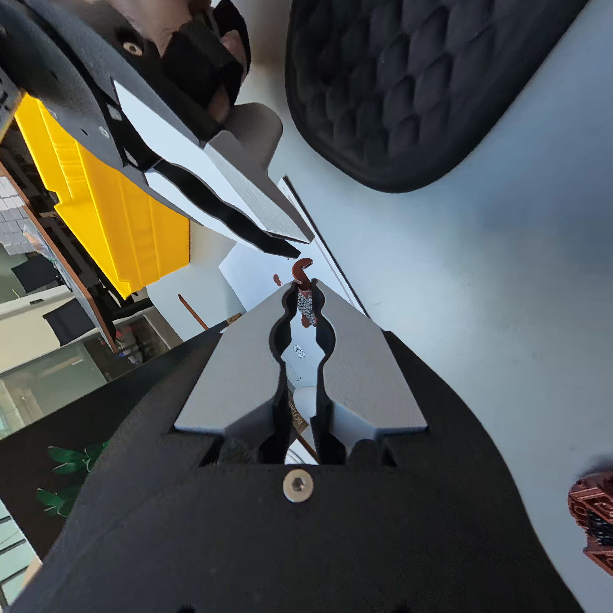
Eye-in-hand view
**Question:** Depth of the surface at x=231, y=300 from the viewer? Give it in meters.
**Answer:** Roughly 0.371 metres

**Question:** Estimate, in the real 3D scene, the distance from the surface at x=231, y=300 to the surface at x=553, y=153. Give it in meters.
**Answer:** Roughly 0.342 metres

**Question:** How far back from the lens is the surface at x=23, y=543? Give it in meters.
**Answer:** Roughly 2.839 metres

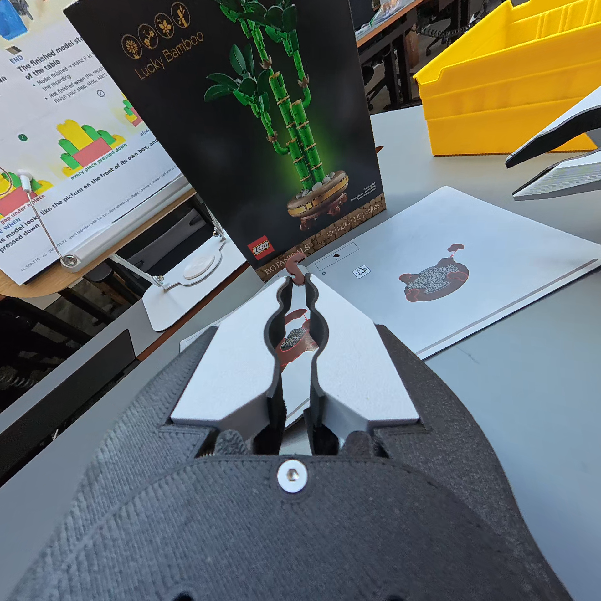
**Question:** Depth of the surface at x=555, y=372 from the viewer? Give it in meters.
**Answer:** Roughly 0.153 metres

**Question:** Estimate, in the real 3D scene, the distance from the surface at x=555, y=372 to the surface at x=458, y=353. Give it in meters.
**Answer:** Roughly 0.050 metres

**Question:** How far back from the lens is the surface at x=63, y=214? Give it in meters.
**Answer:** Roughly 0.262 metres

